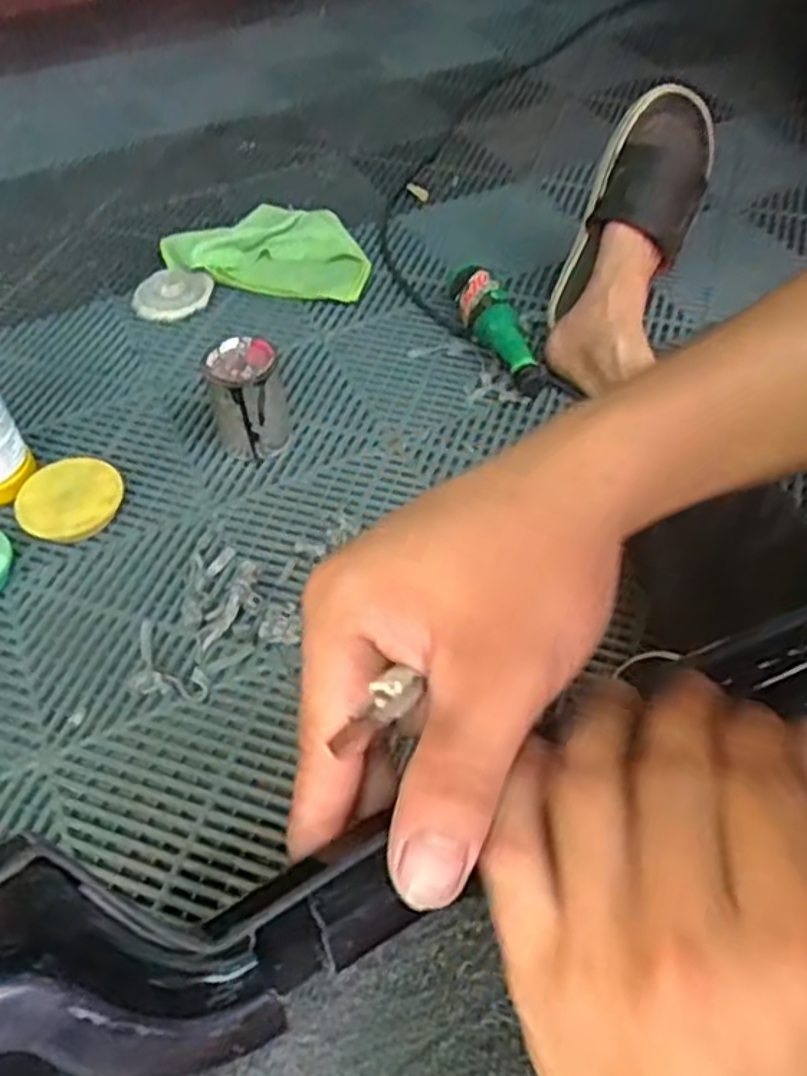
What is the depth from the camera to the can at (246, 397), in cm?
87.8
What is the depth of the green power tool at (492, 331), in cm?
96.6
